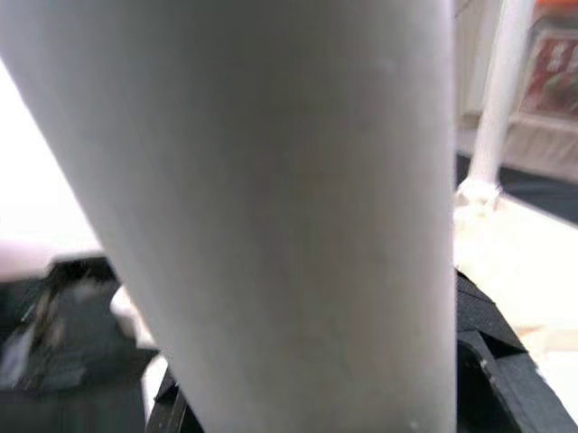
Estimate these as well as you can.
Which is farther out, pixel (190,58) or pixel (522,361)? Pixel (522,361).
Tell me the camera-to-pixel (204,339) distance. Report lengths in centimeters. About 5.5 centimeters.
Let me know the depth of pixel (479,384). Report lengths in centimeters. About 6.4 centimeters.
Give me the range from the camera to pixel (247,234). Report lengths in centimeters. About 4.6 centimeters.
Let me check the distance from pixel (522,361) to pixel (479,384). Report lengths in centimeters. About 0.9 centimeters.
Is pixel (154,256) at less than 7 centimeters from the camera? Yes.
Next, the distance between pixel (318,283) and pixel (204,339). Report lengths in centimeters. About 2.0 centimeters.
